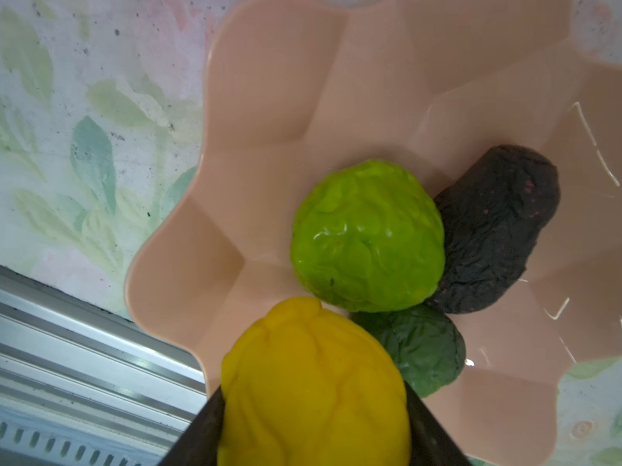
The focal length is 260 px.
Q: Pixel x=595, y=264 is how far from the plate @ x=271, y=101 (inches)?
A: Close to 7.3 inches.
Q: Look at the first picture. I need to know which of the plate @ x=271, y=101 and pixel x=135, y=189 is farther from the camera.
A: Pixel x=135, y=189 sits farther back.
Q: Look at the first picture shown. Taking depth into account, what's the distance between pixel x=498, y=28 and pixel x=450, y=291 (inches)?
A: Straight line: 4.1 inches.
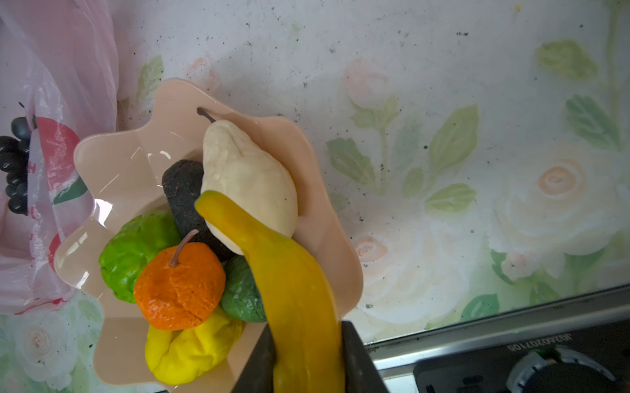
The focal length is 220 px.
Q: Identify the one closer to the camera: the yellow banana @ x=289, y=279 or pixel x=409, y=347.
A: Going with the yellow banana @ x=289, y=279.
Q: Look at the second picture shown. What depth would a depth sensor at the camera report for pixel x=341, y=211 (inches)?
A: 8.1 inches or so.
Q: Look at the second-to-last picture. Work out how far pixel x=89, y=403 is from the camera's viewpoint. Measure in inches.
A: 7.5 inches or so.
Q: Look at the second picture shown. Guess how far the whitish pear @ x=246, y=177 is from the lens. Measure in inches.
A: About 5.1 inches.
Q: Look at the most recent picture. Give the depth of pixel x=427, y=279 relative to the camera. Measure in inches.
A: 7.6 inches from the camera.
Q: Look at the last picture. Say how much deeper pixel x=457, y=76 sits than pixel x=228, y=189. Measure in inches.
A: Something like 2.3 inches.
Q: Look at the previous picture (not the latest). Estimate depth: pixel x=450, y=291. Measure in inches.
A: Pixel x=450, y=291 sits about 5.0 inches away.
